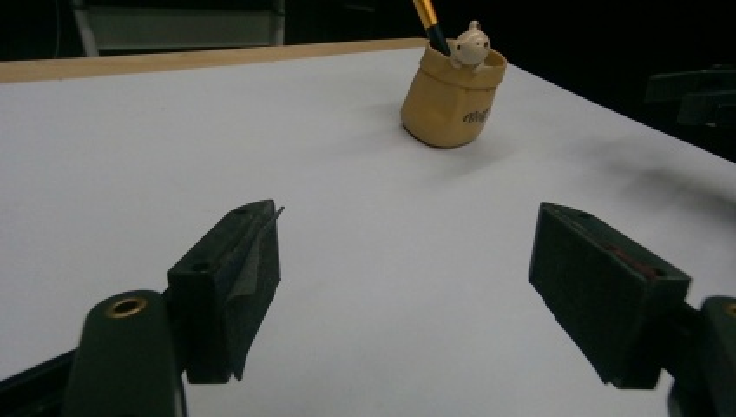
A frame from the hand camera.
Point 670,221 or point 313,355: which one is farther away from the camera?
That's point 670,221.
Point 414,127 or point 356,56: which one is farther away from the camera?
That's point 356,56.
What's the 3D distance point 313,355 to point 424,134?
Roughly 23.0 cm.
Is point 667,198 nearer than 74 cm to the camera or not? Write 1 for yes and 0 for no.
1
